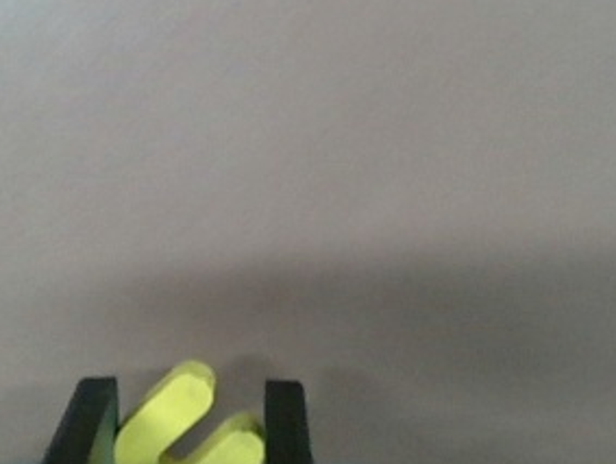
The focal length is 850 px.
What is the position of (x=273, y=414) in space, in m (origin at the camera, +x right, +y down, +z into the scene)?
(-0.006, 0.031, 0.147)

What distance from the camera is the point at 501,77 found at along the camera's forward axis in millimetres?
183

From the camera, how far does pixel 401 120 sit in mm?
182

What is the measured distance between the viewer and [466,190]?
0.185m

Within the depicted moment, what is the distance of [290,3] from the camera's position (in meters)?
0.177

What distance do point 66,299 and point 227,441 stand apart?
0.048 meters

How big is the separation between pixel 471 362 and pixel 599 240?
0.038 m

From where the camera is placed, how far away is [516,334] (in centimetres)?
19.0

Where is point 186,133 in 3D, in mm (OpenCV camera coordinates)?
(-26, -21, 178)

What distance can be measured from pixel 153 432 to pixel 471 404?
7.1 cm

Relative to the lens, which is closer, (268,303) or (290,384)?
(290,384)

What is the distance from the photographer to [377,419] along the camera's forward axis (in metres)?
0.190

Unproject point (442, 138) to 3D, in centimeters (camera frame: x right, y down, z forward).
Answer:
(2.9, -2.0, 18.3)

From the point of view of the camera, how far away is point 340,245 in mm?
184

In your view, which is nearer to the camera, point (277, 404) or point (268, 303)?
point (277, 404)

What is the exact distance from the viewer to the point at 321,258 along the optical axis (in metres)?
0.184

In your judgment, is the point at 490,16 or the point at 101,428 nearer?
the point at 101,428

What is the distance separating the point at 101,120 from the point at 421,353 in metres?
0.085

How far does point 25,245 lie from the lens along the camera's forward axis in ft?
0.585

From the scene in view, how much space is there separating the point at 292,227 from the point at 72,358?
55 millimetres

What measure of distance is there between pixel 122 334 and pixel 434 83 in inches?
3.38
